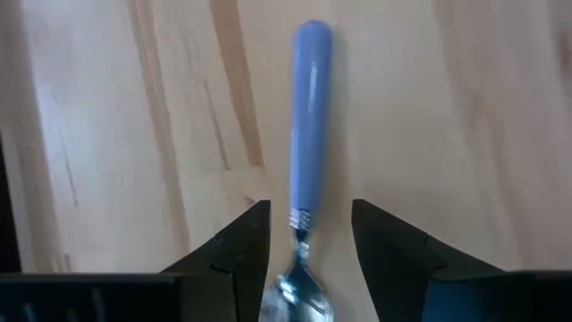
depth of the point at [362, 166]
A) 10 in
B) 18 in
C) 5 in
C
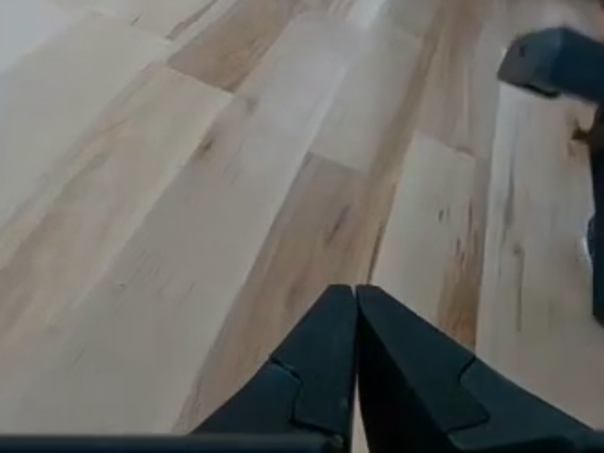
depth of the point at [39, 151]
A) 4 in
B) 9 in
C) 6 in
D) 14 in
B
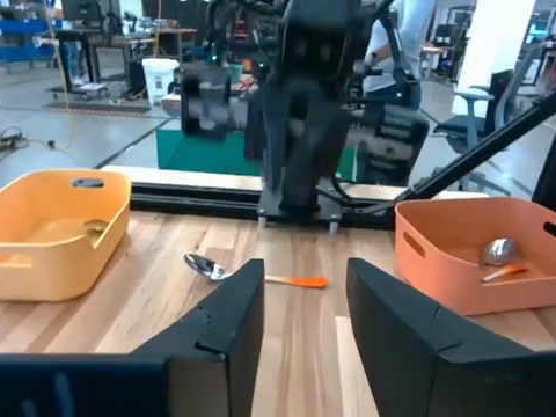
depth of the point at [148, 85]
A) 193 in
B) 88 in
A
